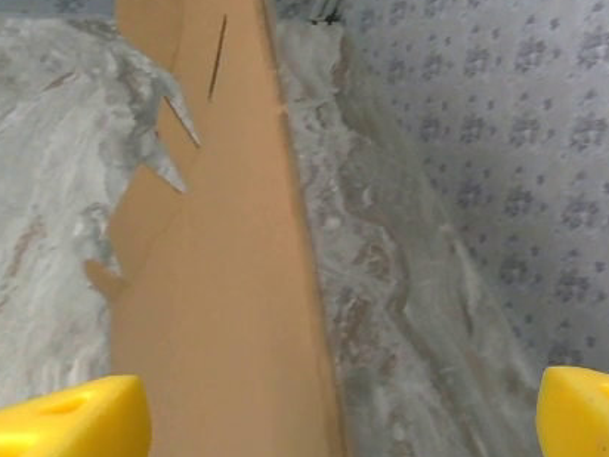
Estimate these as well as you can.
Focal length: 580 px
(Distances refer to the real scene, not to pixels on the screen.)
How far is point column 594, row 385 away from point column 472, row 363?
About 24.1 inches

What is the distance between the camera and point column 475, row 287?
About 28.4 inches

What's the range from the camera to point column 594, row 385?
About 3.2 inches

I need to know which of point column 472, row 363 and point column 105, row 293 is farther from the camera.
Point column 472, row 363

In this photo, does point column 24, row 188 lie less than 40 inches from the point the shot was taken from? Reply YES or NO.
YES

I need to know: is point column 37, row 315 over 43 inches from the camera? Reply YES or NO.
NO

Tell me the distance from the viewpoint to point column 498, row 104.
About 26.9 inches

